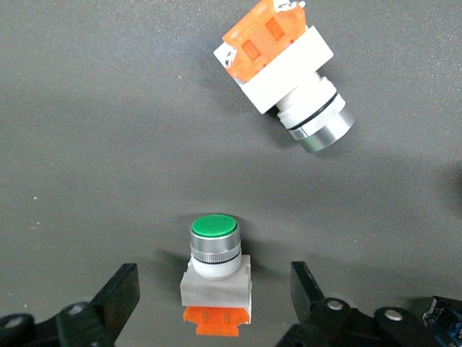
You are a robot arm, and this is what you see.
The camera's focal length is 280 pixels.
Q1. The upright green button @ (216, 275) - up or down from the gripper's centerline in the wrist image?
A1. up

